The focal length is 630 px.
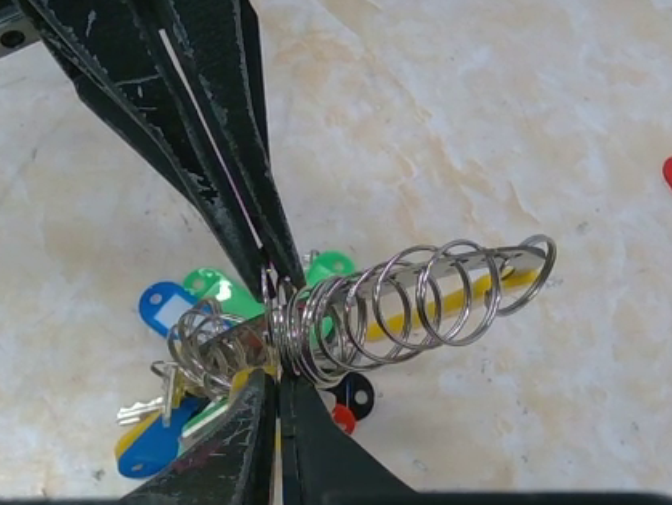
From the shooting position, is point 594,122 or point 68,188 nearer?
point 68,188

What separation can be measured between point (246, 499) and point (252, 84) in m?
0.09

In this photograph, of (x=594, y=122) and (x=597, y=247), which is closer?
(x=597, y=247)

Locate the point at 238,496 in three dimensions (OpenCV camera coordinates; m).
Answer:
(-0.012, 0.030, 0.074)

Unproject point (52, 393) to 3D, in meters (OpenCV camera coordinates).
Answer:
(-0.118, 0.059, 0.251)

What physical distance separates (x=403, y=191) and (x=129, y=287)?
142 mm

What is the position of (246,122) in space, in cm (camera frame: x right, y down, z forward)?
(-1.8, -2.6, 12.6)

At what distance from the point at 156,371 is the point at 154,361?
0.01m

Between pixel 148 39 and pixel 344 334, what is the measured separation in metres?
0.08

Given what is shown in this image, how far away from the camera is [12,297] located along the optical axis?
0.26 metres

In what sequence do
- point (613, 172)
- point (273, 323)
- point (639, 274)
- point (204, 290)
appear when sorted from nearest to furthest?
point (273, 323) < point (204, 290) < point (639, 274) < point (613, 172)

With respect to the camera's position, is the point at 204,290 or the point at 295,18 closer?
the point at 204,290

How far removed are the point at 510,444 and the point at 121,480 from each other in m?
0.17

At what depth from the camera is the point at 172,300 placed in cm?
27.2

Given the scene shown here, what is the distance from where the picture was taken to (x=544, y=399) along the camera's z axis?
295 millimetres

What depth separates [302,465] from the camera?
87 millimetres

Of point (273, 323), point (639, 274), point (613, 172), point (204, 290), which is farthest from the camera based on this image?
point (613, 172)

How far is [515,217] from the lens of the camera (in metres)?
0.33

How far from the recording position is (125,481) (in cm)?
24.3

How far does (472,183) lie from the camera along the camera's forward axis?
13.12 inches

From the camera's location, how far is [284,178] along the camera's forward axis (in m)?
0.31

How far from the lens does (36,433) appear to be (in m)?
0.24

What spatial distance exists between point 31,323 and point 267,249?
17.0cm
